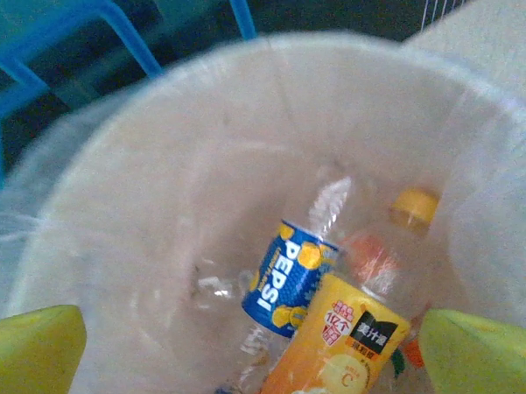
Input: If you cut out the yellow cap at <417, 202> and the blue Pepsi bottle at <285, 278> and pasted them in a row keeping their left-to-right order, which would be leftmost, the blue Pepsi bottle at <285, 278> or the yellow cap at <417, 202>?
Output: the blue Pepsi bottle
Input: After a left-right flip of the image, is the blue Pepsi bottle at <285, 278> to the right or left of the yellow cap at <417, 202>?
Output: right
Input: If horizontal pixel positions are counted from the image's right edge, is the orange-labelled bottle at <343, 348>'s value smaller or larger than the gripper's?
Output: smaller
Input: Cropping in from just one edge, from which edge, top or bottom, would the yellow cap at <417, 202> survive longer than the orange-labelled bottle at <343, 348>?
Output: bottom
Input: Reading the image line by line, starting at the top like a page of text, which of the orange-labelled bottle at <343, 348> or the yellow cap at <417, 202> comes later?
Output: the orange-labelled bottle
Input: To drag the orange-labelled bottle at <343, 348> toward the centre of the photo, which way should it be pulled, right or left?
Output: left
